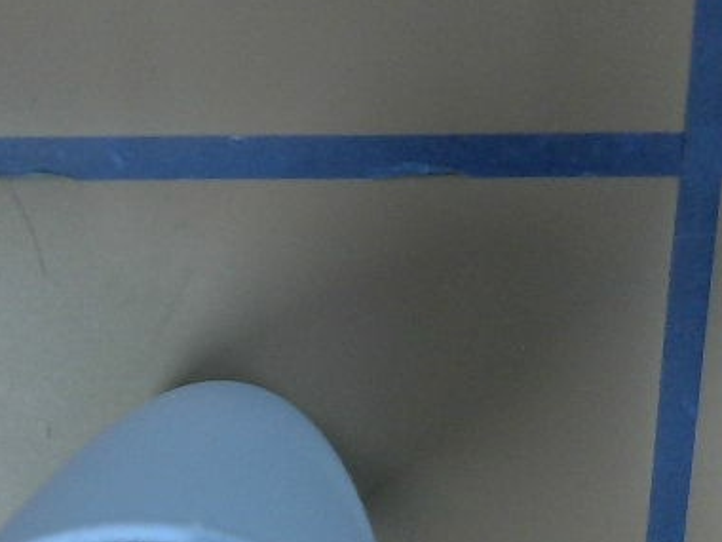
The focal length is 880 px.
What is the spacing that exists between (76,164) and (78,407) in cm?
5.9

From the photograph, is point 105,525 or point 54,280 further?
point 54,280

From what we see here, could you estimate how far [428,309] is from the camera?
8.37 inches

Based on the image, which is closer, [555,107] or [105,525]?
[105,525]

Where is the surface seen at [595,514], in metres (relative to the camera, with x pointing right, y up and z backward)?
(0.060, -0.062, -0.224)

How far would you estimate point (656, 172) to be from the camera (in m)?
0.208

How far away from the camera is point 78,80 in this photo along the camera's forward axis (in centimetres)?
20.1

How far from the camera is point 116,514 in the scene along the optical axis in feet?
0.412

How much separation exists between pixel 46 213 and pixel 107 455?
75mm

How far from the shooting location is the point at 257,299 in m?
0.211

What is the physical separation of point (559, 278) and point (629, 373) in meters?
0.030

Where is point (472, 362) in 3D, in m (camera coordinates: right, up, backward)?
(0.027, -0.022, -0.216)

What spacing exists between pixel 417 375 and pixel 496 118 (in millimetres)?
63

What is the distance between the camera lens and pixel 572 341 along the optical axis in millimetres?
215

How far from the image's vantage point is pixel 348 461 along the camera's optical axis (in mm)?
219

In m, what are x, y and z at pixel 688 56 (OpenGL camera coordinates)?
(0.073, 0.048, -0.204)

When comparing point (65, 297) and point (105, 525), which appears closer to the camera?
point (105, 525)

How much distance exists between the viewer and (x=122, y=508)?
0.128m

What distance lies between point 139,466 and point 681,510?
146mm

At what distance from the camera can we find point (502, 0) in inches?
7.89

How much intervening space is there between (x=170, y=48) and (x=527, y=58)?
0.080m
